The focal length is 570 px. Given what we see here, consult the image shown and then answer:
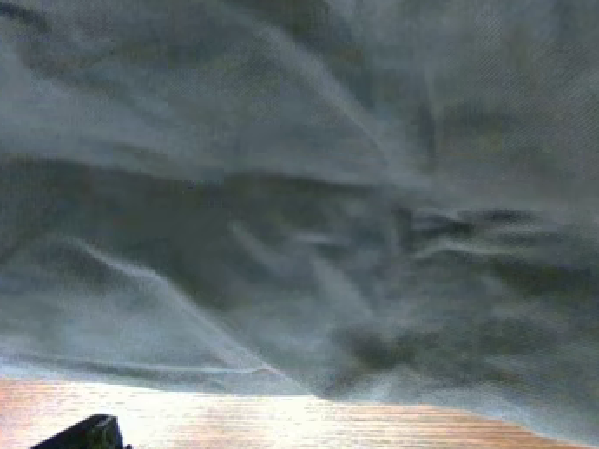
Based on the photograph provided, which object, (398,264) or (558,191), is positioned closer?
(558,191)

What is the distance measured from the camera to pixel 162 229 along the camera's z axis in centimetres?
18.4

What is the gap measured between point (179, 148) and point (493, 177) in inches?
3.59

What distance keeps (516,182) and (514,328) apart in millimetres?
40

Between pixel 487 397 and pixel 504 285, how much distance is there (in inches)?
1.36

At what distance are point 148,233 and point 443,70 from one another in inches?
4.19

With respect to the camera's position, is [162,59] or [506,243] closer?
[506,243]

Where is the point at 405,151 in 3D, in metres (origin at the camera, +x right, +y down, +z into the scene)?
(0.027, -0.018, 0.141)

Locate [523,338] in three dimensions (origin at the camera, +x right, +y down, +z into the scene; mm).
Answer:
(59, 30, 142)

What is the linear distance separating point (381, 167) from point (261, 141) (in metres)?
0.035

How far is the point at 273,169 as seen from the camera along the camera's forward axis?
0.530ft

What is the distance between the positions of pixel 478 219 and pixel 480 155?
0.056 feet

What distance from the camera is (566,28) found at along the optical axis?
4.46 inches

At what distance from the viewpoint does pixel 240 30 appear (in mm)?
148

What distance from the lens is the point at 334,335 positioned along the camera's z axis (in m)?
0.168

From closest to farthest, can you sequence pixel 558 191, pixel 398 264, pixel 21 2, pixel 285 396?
pixel 558 191, pixel 398 264, pixel 21 2, pixel 285 396

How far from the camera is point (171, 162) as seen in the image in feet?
0.579

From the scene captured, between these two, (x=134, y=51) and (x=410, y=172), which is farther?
(x=134, y=51)

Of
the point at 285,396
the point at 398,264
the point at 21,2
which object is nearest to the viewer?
the point at 398,264

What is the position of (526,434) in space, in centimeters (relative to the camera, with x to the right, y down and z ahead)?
(6.9, 6.4, 16.2)

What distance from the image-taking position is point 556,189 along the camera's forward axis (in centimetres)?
12.7

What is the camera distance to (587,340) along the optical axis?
0.133 meters

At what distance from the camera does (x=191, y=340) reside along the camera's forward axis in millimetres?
191
